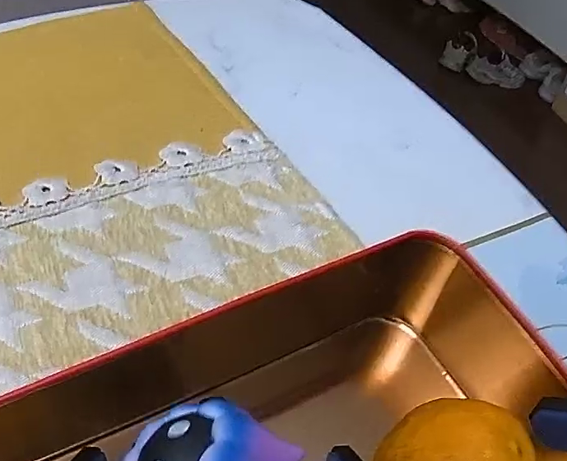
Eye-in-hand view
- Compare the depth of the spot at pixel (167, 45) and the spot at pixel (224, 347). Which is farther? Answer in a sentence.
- The spot at pixel (167, 45) is farther.
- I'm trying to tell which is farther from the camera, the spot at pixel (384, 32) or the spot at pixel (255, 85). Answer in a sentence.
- It would be the spot at pixel (384, 32).
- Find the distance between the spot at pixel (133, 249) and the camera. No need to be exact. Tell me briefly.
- About 26 centimetres.
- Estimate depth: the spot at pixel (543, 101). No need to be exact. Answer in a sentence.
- I'd estimate 195 centimetres.
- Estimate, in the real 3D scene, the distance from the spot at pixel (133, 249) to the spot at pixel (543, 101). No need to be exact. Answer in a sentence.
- I get 199 centimetres.
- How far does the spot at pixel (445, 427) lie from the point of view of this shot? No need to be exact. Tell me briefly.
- 16 centimetres from the camera.
